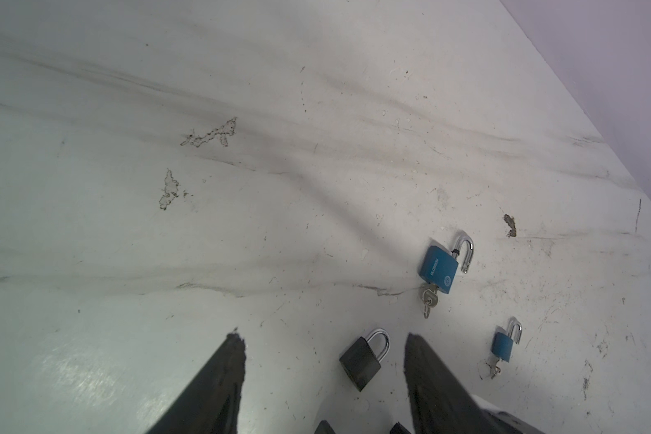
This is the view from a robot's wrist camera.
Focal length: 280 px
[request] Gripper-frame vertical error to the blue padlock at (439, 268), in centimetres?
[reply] Down 11.0 centimetres.
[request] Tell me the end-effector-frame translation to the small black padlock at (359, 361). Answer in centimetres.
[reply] Right 2.9 centimetres, then down 14.8 centimetres, then forward 9.7 centimetres.
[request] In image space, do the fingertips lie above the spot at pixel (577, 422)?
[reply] Yep.
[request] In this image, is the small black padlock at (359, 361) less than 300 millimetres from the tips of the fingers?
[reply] Yep.
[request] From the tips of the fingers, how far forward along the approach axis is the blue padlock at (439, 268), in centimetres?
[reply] 16.7 centimetres.
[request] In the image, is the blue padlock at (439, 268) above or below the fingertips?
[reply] Above.
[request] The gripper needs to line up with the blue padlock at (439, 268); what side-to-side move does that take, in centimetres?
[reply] Right 12.0 centimetres.
